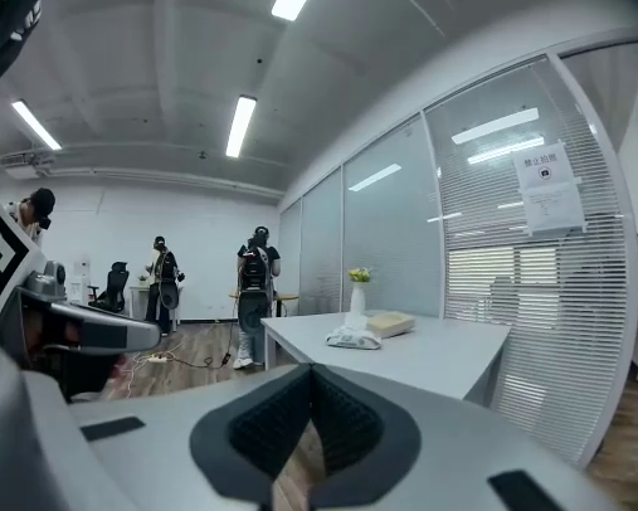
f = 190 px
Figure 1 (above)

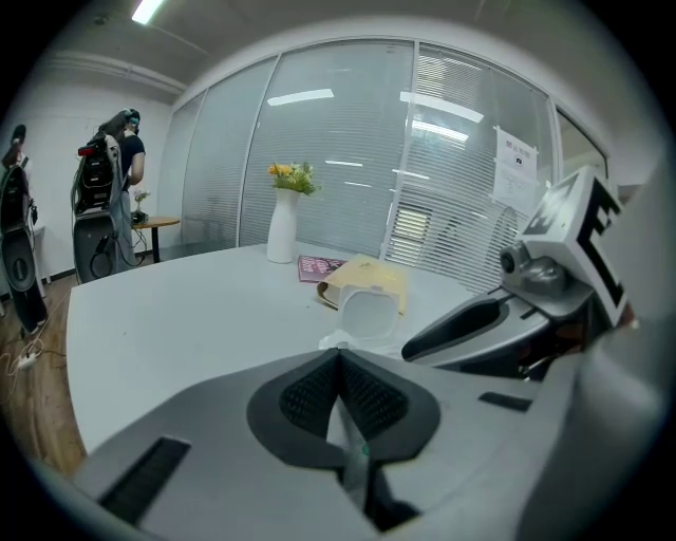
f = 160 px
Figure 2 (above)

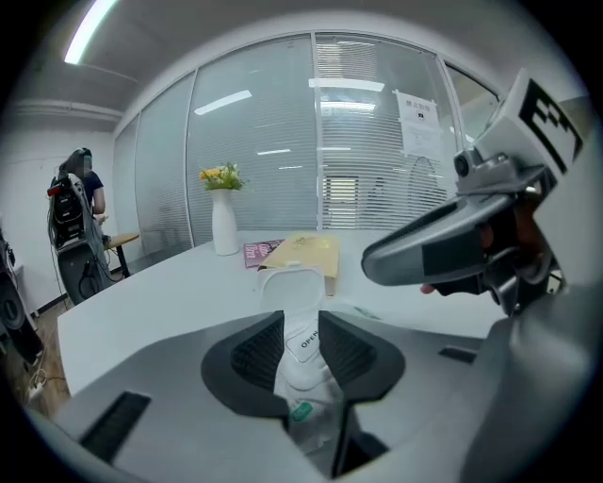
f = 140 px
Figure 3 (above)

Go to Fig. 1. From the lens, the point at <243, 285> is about 1.86 meters away.
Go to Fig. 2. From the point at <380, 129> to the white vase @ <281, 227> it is 0.83 meters.
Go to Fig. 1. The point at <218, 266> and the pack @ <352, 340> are 3.71 meters apart.
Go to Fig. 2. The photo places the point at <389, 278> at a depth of 0.36 meters.
